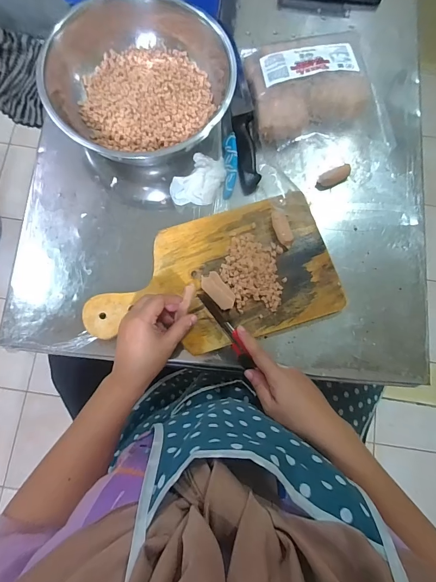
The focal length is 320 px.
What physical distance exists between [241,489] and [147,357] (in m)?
0.181

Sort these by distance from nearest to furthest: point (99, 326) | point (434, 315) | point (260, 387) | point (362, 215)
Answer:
point (260, 387), point (99, 326), point (362, 215), point (434, 315)

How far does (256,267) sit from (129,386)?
221mm

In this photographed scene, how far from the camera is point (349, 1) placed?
0.545 m

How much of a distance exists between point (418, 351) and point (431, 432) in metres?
0.970

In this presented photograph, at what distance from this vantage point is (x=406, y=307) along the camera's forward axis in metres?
0.450

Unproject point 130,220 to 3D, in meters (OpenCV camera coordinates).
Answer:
(-0.133, -0.106, 0.482)

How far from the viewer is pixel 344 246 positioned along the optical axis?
0.473m

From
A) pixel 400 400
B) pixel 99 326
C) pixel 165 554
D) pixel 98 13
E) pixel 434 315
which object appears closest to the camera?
pixel 165 554

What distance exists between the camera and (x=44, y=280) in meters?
0.455

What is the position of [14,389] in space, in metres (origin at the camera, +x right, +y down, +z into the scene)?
(-0.693, 0.335, 1.089)

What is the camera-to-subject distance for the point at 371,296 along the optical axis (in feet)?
1.515

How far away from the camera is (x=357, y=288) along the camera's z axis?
1.514ft

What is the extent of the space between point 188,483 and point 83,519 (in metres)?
0.082

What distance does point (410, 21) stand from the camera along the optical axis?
21.81 inches

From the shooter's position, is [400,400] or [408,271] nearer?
[408,271]

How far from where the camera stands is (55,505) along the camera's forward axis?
1.029 ft

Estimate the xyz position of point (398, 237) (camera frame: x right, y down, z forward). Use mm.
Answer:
(271, -79, 478)

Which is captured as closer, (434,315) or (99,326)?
(99,326)

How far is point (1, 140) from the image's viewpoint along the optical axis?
126.4cm

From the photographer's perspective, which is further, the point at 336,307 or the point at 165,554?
the point at 336,307

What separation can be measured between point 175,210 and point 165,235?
57 millimetres

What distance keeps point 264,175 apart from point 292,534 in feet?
1.391
